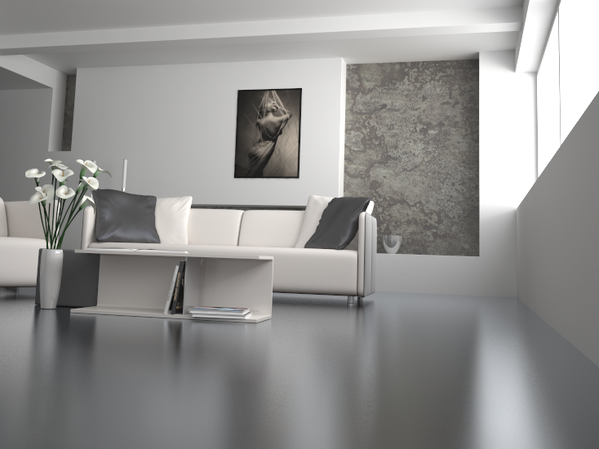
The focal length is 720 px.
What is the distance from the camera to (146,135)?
8.25 m

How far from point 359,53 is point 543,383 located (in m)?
6.02

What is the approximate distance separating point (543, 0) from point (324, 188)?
317 cm

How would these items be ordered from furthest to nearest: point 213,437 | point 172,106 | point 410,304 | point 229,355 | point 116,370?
point 172,106 → point 410,304 → point 229,355 → point 116,370 → point 213,437

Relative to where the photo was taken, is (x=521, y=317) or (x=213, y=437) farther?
(x=521, y=317)

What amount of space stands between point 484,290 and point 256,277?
162 inches

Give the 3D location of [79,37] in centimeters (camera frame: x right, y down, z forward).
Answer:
(-221, -187, 704)

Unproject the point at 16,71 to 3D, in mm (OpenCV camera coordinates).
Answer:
(-3177, -1714, 7876)

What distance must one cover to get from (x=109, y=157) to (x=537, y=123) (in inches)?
187

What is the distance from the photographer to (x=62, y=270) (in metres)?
4.00

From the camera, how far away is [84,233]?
562cm

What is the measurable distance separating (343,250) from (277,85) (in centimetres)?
322

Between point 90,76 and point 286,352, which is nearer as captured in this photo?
point 286,352

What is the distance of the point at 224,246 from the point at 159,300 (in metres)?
1.61

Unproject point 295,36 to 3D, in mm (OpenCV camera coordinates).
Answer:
(-33, -1750, 6576)

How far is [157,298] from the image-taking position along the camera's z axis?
3838mm

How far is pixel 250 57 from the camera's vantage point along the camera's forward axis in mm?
7844

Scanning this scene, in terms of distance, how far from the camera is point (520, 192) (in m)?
7.24

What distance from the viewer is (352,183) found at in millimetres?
7930

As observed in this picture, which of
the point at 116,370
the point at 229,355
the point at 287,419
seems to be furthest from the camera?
the point at 229,355

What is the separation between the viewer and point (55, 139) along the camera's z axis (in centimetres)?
869

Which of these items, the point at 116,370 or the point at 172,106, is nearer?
the point at 116,370

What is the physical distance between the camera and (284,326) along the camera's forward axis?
10.8ft
